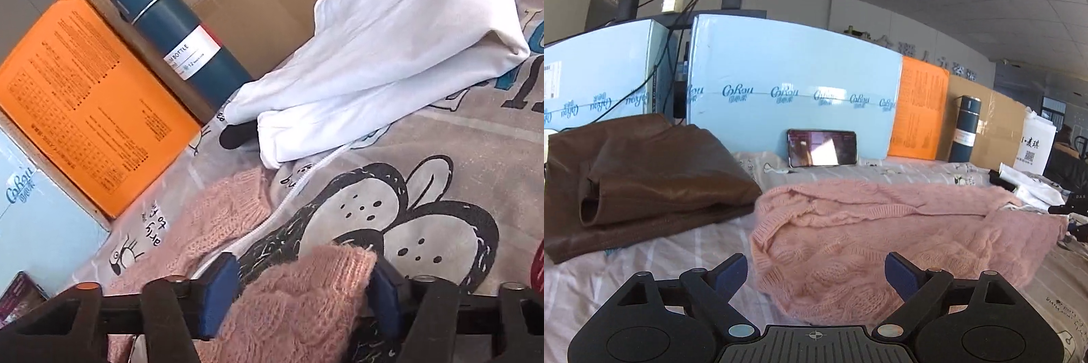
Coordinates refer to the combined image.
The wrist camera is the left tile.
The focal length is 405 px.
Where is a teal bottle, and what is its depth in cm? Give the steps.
Pixel: (179, 43)
Edge pixels: (162, 55), (198, 18)
Size in the image = √((198 − 162)² + (55 − 18)²) = 52 px
True size ≈ 6.0 cm
Distance from the camera = focal length × true size / size in the image = 405 × 6.0 / 52 = 46.7 cm
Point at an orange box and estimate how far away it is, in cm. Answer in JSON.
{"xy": [93, 102], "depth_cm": 50.2}
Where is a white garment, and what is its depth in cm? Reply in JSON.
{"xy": [395, 43], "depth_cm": 23.7}
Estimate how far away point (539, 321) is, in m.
0.073
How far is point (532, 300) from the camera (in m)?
0.077
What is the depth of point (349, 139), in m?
0.251
